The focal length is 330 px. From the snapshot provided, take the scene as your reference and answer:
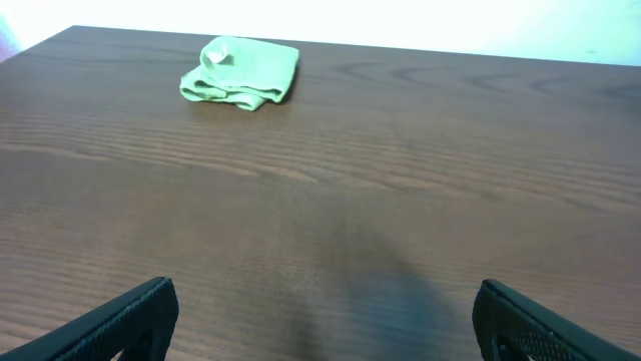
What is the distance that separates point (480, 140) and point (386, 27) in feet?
0.969

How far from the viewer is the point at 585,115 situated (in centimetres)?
42.9

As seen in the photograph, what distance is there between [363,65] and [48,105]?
17.13 inches

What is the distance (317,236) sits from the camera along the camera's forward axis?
278 mm

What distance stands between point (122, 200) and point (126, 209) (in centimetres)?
1.4

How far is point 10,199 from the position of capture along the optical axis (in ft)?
0.975

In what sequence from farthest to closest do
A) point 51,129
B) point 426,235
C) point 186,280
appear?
point 51,129
point 426,235
point 186,280

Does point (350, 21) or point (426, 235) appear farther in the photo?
point (350, 21)

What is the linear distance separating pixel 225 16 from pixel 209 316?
1.768 ft

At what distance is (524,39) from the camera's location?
549 millimetres

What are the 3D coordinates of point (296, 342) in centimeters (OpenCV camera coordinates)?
(-1.7, 10.7, 21.6)

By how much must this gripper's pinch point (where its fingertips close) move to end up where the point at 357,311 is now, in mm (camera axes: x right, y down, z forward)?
(25, 59, 137)

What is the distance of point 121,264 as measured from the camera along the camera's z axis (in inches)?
9.95

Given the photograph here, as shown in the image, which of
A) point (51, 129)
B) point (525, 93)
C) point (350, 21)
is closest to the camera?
point (51, 129)

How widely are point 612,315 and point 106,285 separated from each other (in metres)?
0.373

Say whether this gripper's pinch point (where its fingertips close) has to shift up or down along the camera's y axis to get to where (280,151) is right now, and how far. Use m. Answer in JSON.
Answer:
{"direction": "up", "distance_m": 0.066}

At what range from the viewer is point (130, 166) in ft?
1.092

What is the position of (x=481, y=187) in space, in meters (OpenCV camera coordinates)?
(0.159, 0.006, 0.326)

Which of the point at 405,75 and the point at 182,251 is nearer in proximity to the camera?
the point at 182,251

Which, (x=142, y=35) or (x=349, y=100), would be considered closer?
(x=349, y=100)

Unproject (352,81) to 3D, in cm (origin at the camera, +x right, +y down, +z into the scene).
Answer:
(4.3, -14.5, 47.7)

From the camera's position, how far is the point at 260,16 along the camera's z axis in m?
0.577

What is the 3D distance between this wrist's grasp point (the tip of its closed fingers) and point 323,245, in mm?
178

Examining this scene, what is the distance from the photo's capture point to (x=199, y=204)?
30.0cm

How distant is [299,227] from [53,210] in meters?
0.222

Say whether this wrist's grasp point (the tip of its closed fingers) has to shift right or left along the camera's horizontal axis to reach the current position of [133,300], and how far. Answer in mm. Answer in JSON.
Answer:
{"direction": "left", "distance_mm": 44}

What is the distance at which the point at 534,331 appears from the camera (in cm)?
6.9
